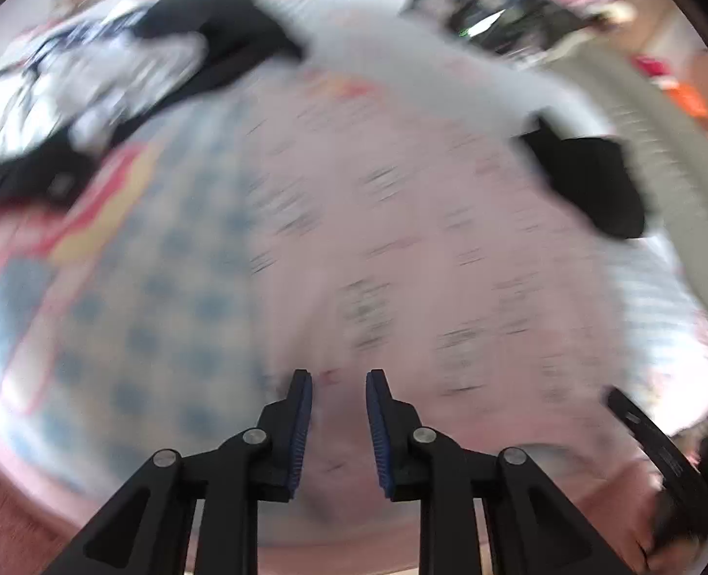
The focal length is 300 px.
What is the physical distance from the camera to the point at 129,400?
92 millimetres

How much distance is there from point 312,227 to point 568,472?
10.71 inches

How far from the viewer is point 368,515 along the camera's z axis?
0.361 feet

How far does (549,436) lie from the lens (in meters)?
0.17

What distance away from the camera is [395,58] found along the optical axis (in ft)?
1.56

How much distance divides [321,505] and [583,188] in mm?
537

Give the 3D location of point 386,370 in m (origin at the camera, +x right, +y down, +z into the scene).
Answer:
(0.017, 0.041, 0.146)

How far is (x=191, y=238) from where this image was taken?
0.461 feet

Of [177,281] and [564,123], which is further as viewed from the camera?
[564,123]

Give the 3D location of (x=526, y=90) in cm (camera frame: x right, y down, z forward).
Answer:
(53.5, -60.8, 66.1)

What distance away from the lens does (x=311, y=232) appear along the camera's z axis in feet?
0.56

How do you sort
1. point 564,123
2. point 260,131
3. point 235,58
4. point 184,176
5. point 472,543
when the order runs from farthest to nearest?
point 564,123 → point 235,58 → point 260,131 → point 184,176 → point 472,543

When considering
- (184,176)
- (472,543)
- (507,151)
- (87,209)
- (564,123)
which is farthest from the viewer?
(564,123)

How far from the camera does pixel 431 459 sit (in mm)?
67

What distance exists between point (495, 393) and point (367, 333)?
93mm

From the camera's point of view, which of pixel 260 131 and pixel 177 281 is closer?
pixel 177 281

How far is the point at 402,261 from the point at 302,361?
8.8 centimetres

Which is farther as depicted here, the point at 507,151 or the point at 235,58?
the point at 507,151

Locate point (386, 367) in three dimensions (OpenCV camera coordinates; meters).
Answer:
(0.016, 0.040, 0.146)

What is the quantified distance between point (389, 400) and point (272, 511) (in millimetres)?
73

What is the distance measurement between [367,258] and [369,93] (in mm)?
274

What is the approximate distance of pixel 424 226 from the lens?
8.26 inches

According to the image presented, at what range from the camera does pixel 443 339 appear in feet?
0.55
